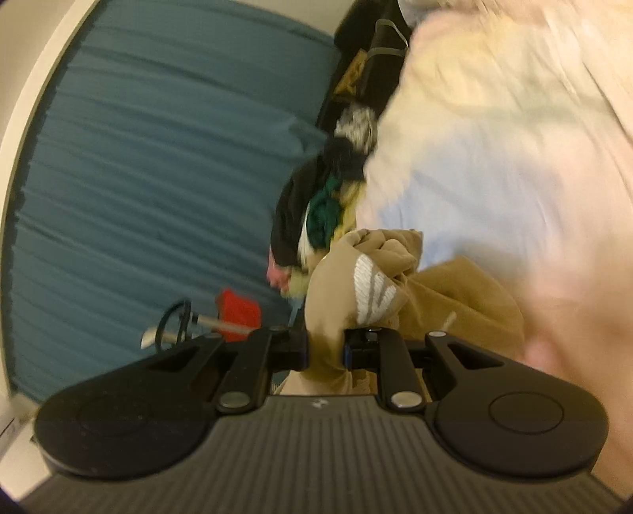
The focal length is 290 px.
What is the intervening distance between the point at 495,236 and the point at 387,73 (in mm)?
874

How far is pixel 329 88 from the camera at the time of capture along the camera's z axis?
1.582 m

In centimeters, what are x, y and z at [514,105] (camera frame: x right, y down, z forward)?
(23.9, -17.0, 27.2)

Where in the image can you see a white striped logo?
[372, 288]

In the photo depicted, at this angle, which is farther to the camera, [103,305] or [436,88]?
[103,305]

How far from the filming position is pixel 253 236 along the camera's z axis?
159.7cm

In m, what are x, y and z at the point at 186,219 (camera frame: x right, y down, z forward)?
(-0.729, -0.131, 1.486)

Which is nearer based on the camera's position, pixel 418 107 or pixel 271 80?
pixel 418 107

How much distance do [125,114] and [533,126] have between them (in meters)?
1.796

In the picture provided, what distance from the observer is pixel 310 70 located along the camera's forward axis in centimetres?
155.3

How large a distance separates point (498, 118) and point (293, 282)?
1178 millimetres

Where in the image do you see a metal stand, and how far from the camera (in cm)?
(177, 324), 117.3 cm

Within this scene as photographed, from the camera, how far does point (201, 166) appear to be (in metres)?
1.473

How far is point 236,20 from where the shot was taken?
4.439 ft

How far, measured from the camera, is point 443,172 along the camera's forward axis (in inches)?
14.96

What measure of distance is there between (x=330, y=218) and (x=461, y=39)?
870 millimetres

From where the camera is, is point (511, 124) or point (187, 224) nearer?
point (511, 124)

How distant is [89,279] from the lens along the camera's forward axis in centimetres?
133.9

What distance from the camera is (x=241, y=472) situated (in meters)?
0.037
